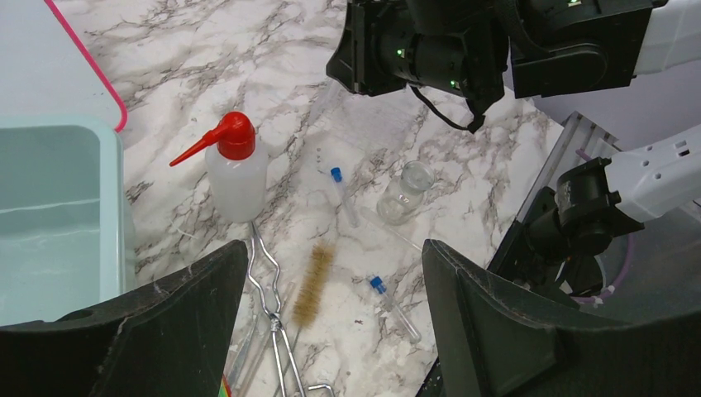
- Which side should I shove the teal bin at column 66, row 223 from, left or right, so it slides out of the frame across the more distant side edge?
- Left.
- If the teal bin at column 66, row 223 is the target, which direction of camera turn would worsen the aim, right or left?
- Right.
